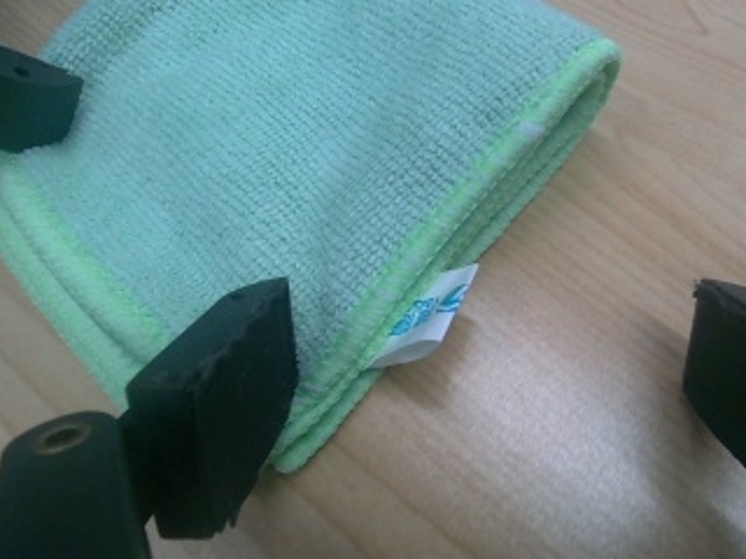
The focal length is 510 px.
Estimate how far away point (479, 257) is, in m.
0.114
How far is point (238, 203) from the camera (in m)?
0.099
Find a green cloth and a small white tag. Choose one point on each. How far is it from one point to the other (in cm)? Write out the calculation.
Green cloth: at (318, 143), depth ≈ 10.0 cm
Small white tag: at (418, 331), depth ≈ 8.4 cm
Gap across the image ≈ 4.1 cm
Depth gap = 10.0 − 8.4 = 1.6 cm
Total distance = √(gap across the image² + depth gap²) = √(4.1² + 1.6²) = 4.4 cm
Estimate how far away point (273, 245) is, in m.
0.094
